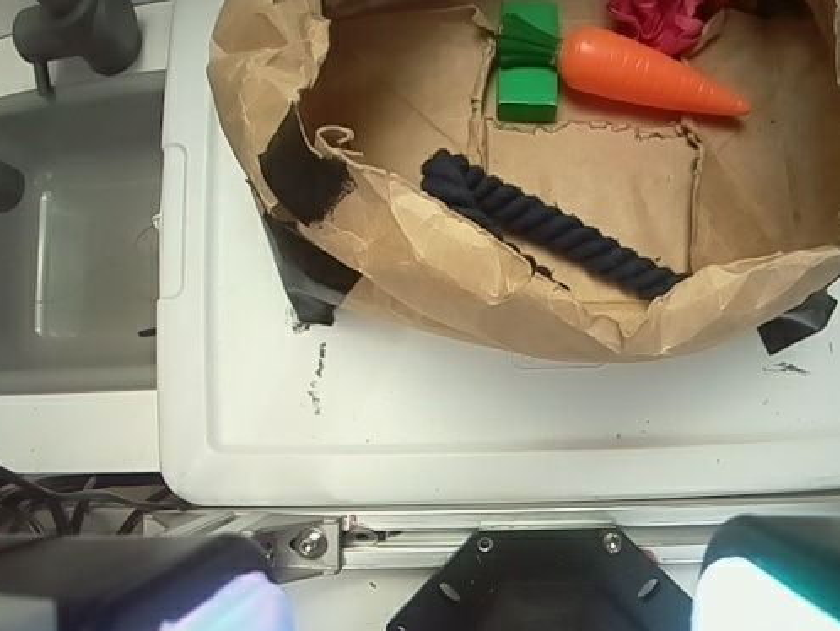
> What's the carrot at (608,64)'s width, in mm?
Looks like 24 mm.
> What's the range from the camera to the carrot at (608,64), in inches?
I'd say 9.8 in.
